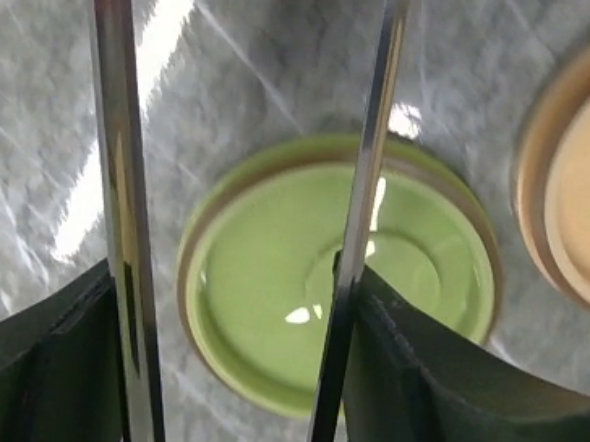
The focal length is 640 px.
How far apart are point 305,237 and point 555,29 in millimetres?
102

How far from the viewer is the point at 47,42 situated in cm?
19.6

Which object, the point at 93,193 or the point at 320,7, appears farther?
the point at 93,193

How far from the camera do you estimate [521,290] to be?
23.7cm

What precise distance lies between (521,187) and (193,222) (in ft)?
0.362

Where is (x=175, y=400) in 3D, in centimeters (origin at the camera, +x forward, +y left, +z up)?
(26.0, 4.9, -7.3)

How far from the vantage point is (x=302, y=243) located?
8.50 inches

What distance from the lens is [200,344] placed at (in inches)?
8.96

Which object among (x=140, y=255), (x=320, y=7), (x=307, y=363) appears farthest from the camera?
(x=307, y=363)

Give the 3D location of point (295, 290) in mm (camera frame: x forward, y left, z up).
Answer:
(225, 0, -24)

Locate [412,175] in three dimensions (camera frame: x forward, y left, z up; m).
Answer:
(0.201, -0.037, 0.014)

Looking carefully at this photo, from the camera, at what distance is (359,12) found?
0.630 ft

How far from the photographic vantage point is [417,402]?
73 mm

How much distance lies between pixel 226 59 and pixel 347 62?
0.038 m

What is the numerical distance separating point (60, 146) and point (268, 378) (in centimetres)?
11.4

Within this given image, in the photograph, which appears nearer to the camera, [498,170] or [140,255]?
[140,255]

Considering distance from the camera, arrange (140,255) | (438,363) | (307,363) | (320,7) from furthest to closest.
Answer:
(307,363) → (320,7) → (140,255) → (438,363)

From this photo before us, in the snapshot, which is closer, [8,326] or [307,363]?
[8,326]

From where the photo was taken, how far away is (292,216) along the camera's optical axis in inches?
8.27

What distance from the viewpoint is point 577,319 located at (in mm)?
243

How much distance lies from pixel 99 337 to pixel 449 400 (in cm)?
6.4

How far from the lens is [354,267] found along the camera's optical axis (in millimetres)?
132

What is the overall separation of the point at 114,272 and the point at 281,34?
0.105 m
